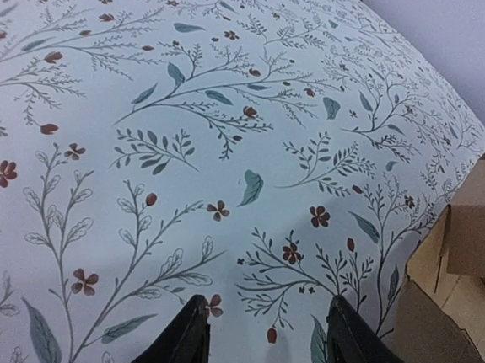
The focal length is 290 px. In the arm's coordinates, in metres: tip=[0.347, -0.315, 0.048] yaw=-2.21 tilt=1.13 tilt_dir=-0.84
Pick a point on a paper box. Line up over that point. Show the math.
Paper box: pixel (450, 324)
Going straight down, the gripper lands at: (231, 322)
Offset right in the image ≈ 0.075 m
Offset up in the image ≈ -0.014 m
Image right, in the arm's axes = (cos(yaw), sin(yaw)) = (cos(-2.21), sin(-2.21)) = (-0.597, -0.803)
Image up, in the arm's axes = (-sin(yaw), cos(yaw)) = (0.803, -0.597)
Move = offset right × image right + offset up × image up = 0.075 × (-0.597, -0.803) + (-0.014) × (0.803, -0.597) = (-0.056, -0.052) m
Target = tip + move = (0.347, -0.315) + (-0.056, -0.052) = (0.291, -0.367) m
Length of the move = √((-0.056)² + (-0.052)²) = 0.076 m
Lined up before moving (within 0.02 m)? 0.076 ≥ 0.02, so no
